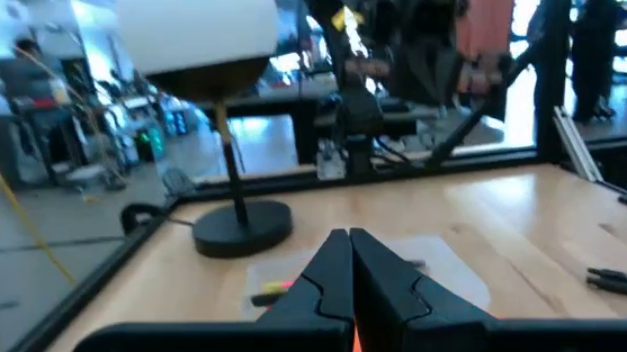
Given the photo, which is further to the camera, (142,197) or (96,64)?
(96,64)

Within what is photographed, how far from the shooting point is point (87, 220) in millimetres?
3178

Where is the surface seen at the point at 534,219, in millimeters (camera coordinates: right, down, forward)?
(305, 61, 501)

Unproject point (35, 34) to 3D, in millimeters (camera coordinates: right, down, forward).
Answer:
(-3049, -1556, 3943)

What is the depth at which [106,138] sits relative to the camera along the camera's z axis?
416.2 cm

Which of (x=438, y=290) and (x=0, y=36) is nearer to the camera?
(x=438, y=290)

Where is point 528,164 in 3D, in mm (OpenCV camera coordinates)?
(419, -22, 709)

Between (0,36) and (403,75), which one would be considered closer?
(403,75)

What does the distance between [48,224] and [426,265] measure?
12.370ft

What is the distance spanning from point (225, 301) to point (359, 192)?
35.0 centimetres

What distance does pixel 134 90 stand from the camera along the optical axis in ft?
14.442

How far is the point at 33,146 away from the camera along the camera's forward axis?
3806 millimetres

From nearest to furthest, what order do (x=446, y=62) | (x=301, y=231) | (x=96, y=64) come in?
1. (x=446, y=62)
2. (x=301, y=231)
3. (x=96, y=64)

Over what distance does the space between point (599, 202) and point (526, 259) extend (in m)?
0.210

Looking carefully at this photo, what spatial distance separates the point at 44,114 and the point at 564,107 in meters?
4.599

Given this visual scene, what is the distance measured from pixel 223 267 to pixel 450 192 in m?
0.397

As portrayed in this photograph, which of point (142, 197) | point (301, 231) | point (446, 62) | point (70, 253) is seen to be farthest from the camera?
point (142, 197)

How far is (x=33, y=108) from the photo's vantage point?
3778 millimetres

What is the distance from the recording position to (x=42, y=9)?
399.6 cm

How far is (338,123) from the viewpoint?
0.698m

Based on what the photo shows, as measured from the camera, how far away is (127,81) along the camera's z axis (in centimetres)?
439.7

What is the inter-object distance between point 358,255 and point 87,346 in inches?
2.39

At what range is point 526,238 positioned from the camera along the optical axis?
456 mm
